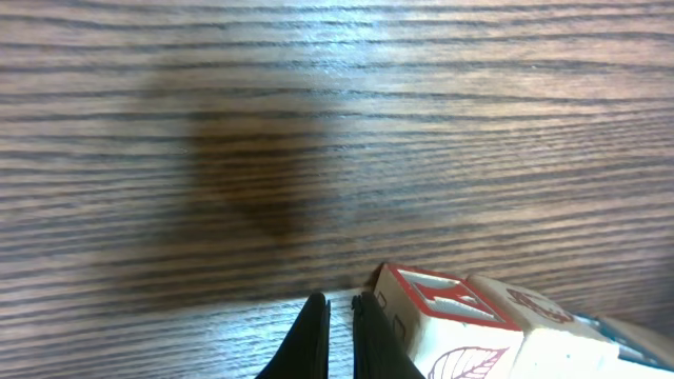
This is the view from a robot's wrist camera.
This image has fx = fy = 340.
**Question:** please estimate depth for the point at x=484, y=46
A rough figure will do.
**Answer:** 0.10 m

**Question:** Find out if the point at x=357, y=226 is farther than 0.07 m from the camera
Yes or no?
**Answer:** yes

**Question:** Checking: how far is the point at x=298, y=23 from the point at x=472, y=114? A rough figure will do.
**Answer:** 0.06 m

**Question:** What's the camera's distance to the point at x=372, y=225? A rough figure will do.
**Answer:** 0.10 m

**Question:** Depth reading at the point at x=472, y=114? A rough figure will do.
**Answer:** 0.10 m

